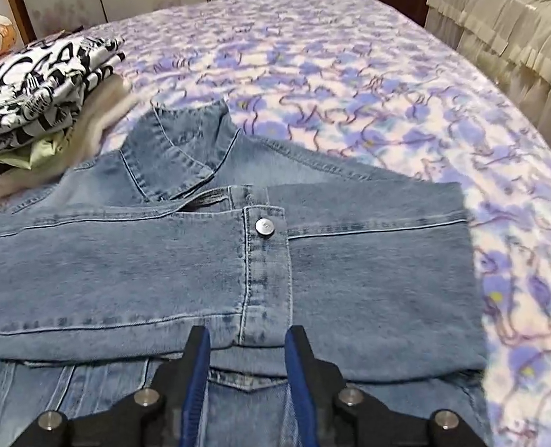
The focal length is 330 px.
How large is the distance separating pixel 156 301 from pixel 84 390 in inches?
4.01

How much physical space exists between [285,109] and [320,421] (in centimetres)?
43.1

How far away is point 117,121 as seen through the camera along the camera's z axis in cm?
48.1

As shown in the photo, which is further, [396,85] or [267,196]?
[396,85]

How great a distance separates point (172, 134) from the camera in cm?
41.7

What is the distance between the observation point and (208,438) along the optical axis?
0.186 m

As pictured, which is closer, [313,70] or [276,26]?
[313,70]

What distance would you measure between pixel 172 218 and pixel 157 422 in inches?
10.38

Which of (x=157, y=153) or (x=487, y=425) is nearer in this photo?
(x=487, y=425)

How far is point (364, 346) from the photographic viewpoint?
235mm

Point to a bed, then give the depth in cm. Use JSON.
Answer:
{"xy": [351, 61], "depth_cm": 57.1}

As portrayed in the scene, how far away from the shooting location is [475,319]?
0.773ft

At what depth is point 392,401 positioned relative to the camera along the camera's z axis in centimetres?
20.1

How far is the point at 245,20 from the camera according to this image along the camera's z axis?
86.1 centimetres

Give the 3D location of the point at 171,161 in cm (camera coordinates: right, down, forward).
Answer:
(-12.6, -7.8, 38.1)

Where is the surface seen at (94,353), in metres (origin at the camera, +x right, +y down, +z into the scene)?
(-0.151, 0.108, 0.225)

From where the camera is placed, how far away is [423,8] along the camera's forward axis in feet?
6.852
